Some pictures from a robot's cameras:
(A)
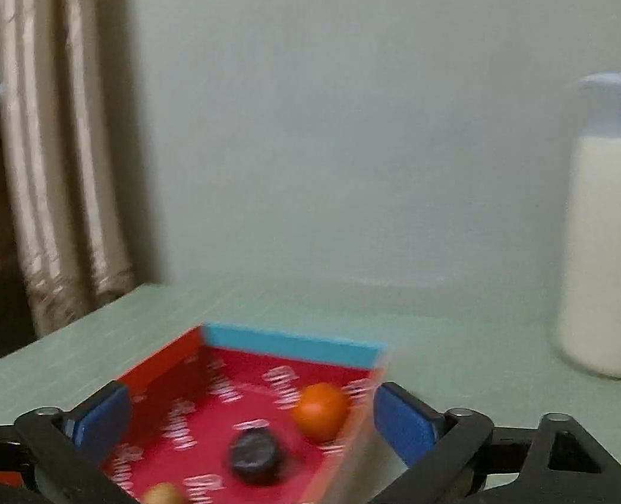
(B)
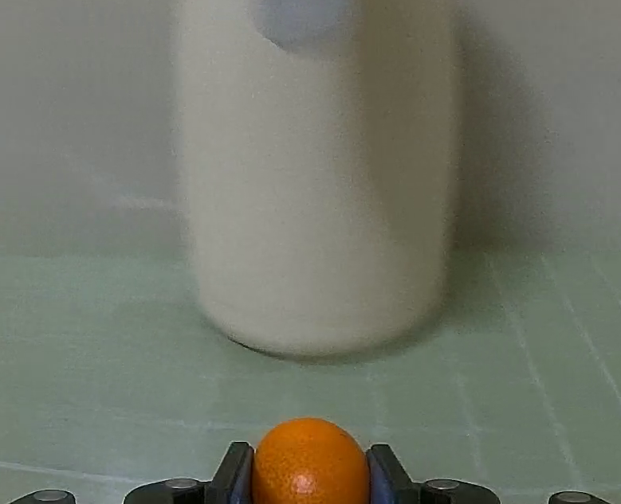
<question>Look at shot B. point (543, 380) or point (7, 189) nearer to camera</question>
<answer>point (543, 380)</answer>
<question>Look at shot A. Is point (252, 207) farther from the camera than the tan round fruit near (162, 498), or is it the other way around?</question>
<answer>point (252, 207)</answer>
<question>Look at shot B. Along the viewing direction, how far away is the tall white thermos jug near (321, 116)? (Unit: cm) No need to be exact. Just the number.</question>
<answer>22</answer>
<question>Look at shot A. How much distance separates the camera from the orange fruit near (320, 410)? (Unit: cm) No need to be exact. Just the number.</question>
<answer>29</answer>
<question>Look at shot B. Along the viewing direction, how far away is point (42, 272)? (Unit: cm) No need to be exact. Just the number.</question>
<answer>34</answer>
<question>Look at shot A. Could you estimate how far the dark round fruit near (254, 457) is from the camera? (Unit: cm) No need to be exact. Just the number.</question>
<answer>25</answer>
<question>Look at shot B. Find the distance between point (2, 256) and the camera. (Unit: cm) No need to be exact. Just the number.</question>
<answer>37</answer>
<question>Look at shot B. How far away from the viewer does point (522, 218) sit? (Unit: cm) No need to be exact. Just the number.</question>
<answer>38</answer>
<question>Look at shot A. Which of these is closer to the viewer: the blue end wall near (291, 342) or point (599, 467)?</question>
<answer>point (599, 467)</answer>
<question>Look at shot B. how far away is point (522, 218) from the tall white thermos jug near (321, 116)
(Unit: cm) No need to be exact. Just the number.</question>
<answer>22</answer>
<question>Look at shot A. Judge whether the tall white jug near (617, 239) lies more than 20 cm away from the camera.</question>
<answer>Yes</answer>
